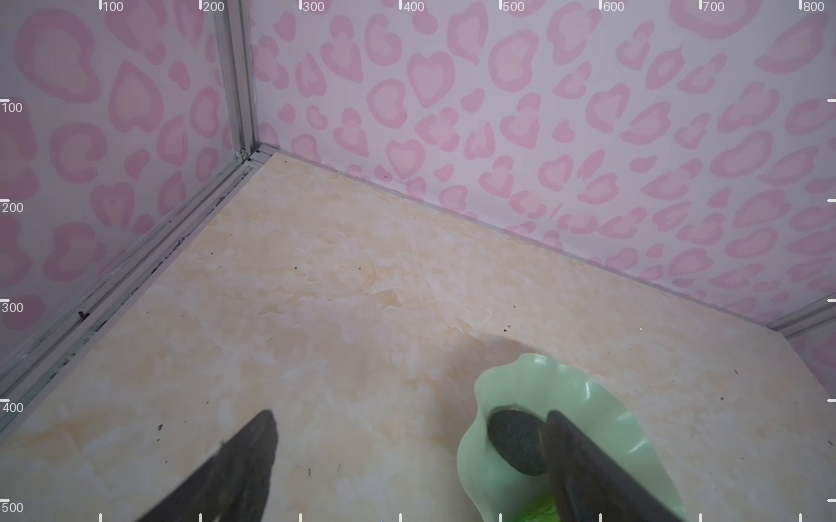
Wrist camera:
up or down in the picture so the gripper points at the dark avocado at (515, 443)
Down, as the camera sees it.
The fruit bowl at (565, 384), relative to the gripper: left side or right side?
Right, no doubt.
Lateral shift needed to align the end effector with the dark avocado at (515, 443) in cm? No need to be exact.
Should be 11 cm to the right.
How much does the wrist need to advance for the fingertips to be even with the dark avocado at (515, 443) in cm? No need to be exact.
12 cm forward.
